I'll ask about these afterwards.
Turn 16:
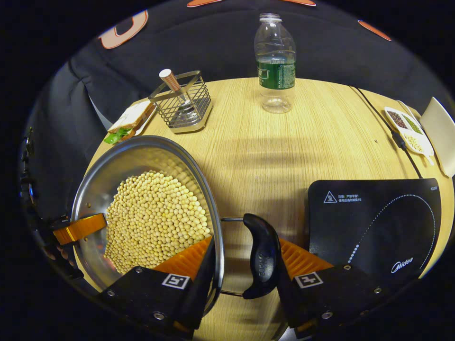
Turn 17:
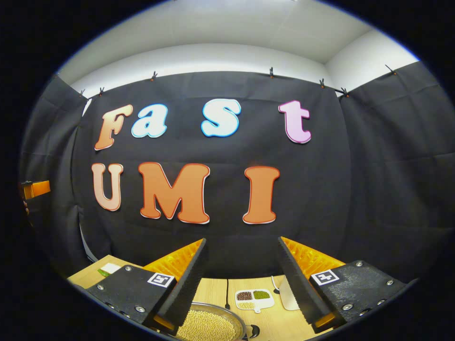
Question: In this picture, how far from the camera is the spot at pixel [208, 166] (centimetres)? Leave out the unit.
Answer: 66.6

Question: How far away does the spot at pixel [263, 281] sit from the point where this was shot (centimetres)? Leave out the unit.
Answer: 52.5

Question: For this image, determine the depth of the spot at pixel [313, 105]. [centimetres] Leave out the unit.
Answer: 72.4

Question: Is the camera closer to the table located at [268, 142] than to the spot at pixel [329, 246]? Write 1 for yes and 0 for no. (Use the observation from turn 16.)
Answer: 0

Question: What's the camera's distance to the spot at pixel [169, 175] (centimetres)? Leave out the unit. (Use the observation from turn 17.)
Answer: 65.5

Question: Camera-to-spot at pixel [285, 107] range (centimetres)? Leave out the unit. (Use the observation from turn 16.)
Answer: 24.2

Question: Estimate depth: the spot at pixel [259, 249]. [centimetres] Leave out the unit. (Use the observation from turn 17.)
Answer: 63.5

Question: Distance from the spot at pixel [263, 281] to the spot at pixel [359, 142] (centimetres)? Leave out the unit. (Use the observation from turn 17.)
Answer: 101.5

